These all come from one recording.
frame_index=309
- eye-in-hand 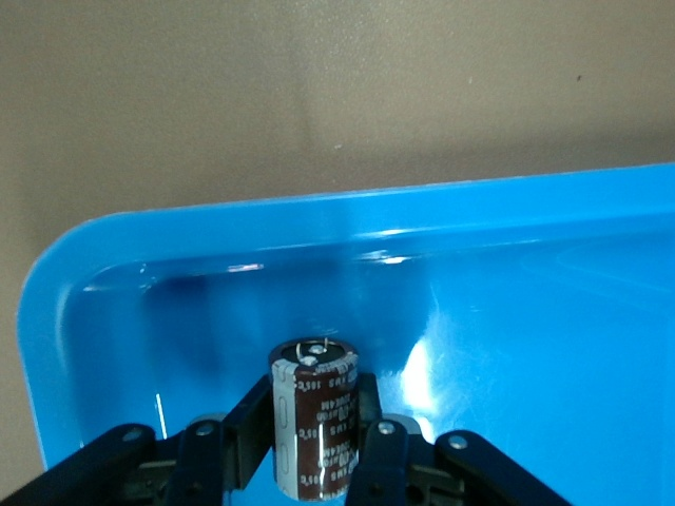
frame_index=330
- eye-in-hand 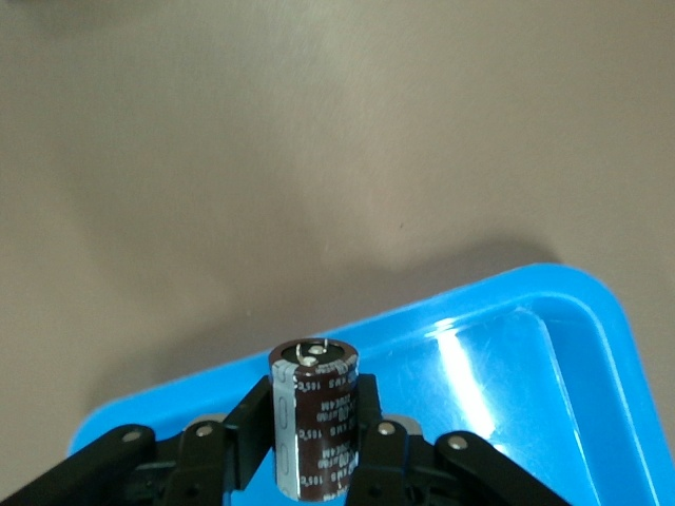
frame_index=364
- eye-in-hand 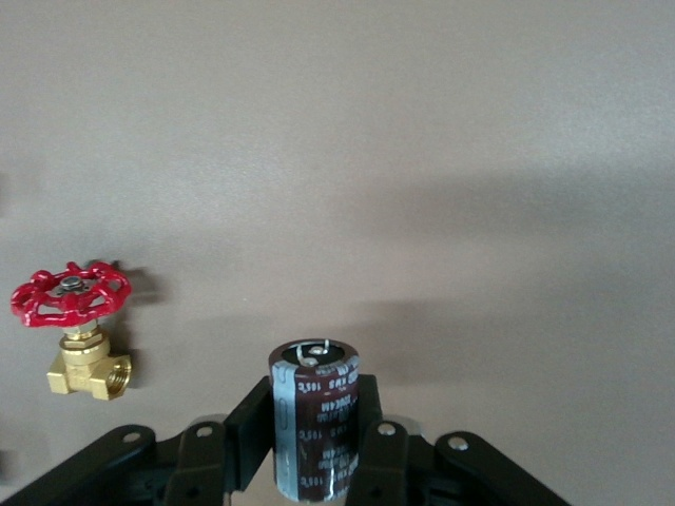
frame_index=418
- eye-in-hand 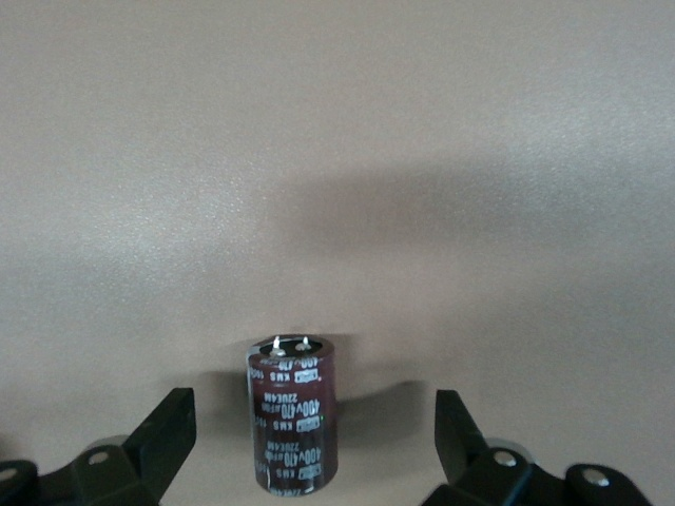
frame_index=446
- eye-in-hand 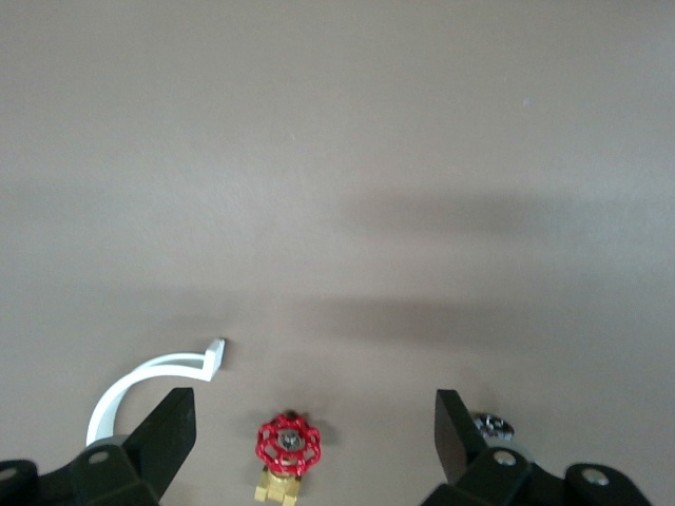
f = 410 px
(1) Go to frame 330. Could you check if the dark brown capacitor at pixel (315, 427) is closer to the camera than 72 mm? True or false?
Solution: false
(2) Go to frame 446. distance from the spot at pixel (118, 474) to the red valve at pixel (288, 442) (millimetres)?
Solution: 231 mm
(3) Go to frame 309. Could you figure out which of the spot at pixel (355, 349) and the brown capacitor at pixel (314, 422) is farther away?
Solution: The farther one is the spot at pixel (355, 349).
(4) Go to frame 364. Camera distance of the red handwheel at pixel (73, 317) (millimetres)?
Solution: Close to 191 mm.
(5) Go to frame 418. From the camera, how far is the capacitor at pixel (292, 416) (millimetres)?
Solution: About 128 mm.
